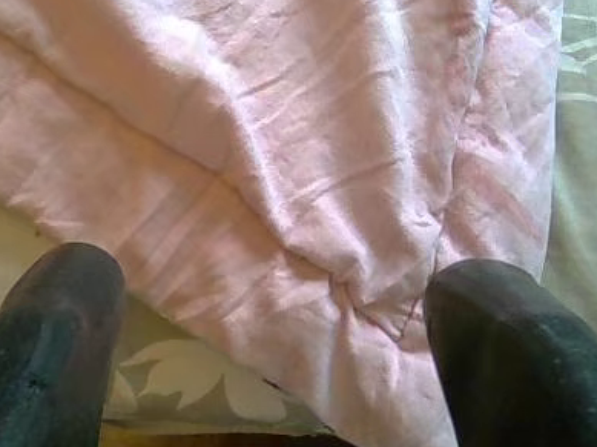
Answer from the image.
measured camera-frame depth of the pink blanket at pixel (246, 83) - 23.2 centimeters
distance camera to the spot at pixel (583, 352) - 7.1 centimeters
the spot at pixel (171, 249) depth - 23.3 centimeters
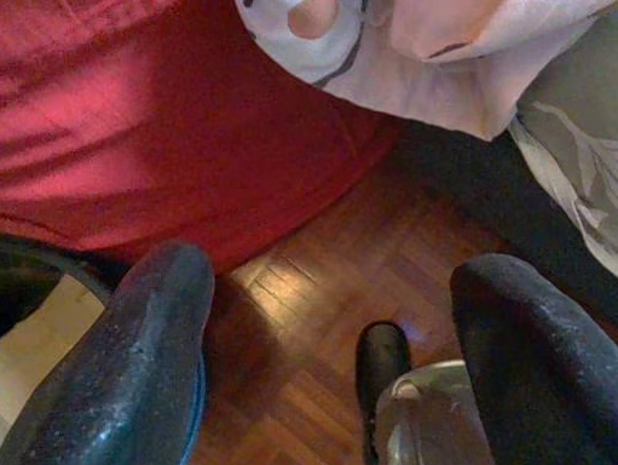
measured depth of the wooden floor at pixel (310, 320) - 63.7 centimeters
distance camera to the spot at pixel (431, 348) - 62.2 centimeters
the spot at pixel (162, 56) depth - 27.4 centimeters
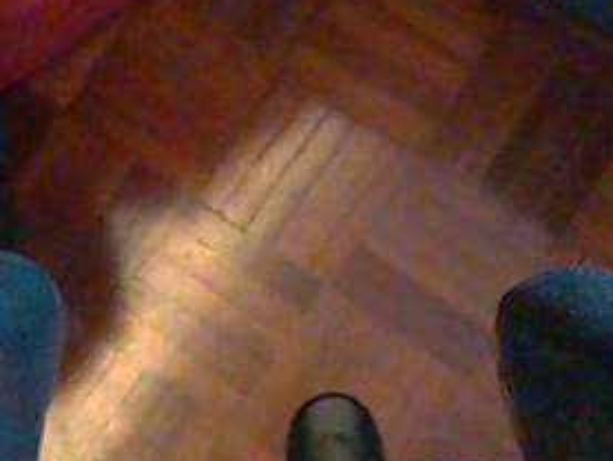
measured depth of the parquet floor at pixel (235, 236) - 66.6 centimeters
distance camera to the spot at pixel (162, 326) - 65.1 centimeters
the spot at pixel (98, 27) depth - 69.0 centimeters
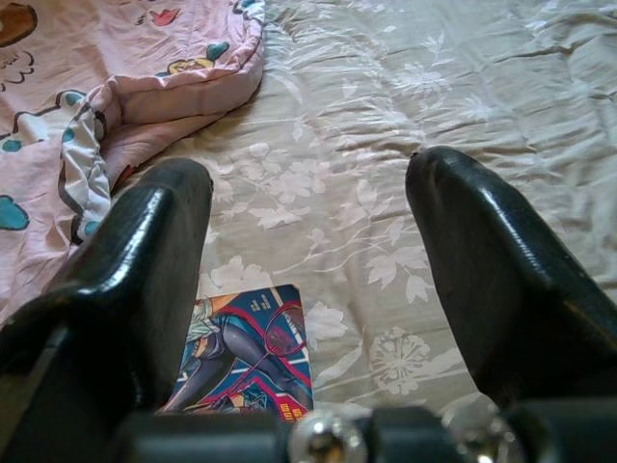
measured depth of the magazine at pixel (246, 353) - 36.0 centimeters
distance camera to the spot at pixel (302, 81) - 63.0 centimeters
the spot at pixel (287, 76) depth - 64.1 centimeters
